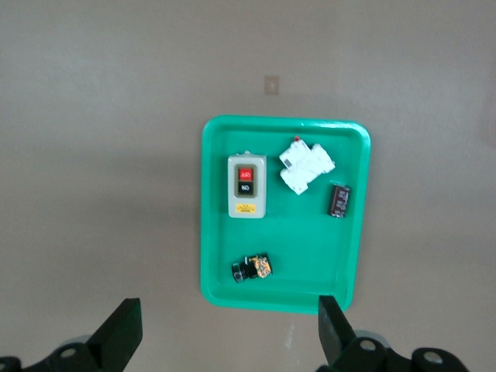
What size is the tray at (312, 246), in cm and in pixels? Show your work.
Physical size ≈ 32.3 cm
Opposite edges: (277, 310), (287, 118)
Size in pixels = √((287 − 277)² + (310 − 118)²) = 192 px
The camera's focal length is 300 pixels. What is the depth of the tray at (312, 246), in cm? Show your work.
Distance = focal length × physical size ÷ size in pixels = 300 × 32.3 ÷ 192 = 50.5 cm
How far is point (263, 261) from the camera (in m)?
0.502
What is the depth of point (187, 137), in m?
0.499
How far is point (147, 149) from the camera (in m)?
0.508
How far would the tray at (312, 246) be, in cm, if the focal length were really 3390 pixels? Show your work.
Distance = focal length × physical size ÷ size in pixels = 3390 × 32.3 ÷ 192 = 570.3 cm
